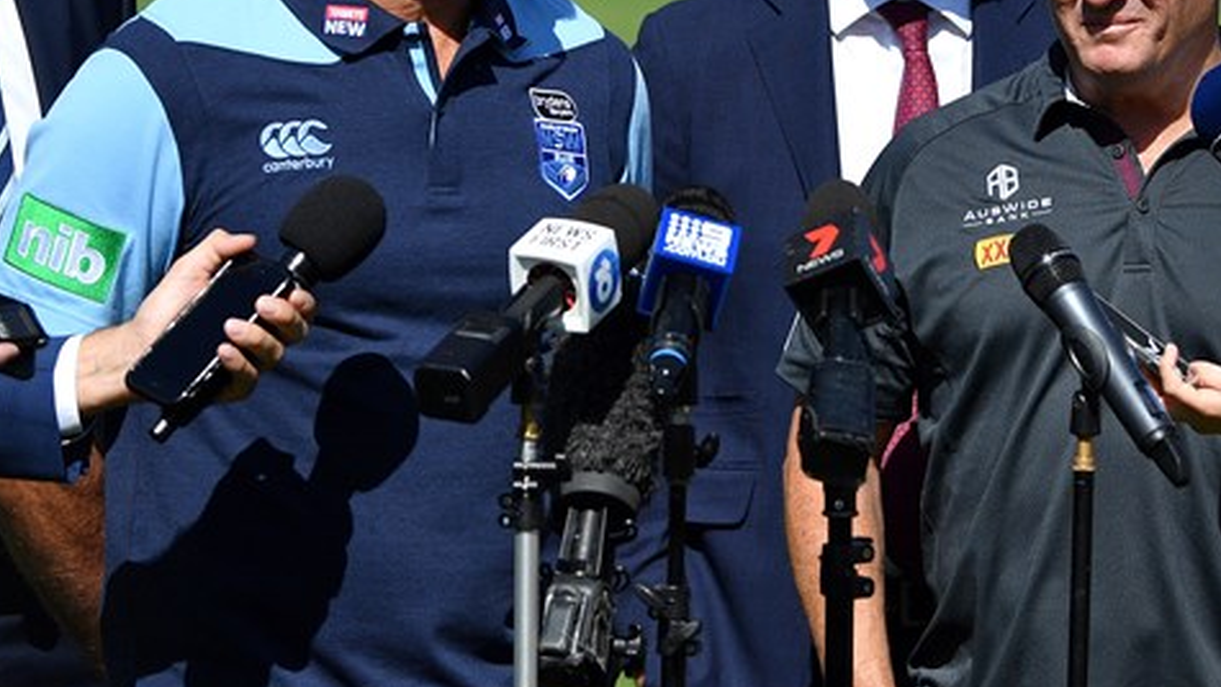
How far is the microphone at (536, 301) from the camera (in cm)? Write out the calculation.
Edges: (425, 415), (649, 192)
Real size parallel to the image plane ≈ 36.2 cm
Size in pixels = √((649 - 425)² + (415 - 192)²) = 316 px
Focal length ≈ 6240 px
Distance from the camera = focal length · real size / size in pixels = 6240 · 36.2 / 316 = 714.8 cm
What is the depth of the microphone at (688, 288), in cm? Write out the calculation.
Edges: (714, 193), (658, 409)
Real size parallel to the image plane ≈ 27.1 cm
Size in pixels = √((714 - 658)² + (409 - 193)²) = 223 px
Distance from the camera = focal length · real size / size in pixels = 6240 · 27.1 / 223 = 758.3 cm
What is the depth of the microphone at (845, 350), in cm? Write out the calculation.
Edges: (824, 185), (857, 485)
Real size parallel to the image plane ≈ 37.6 cm
Size in pixels = √((857 - 824)² + (485 - 185)²) = 302 px
Distance from the camera = focal length · real size / size in pixels = 6240 · 37.6 / 302 = 776.9 cm
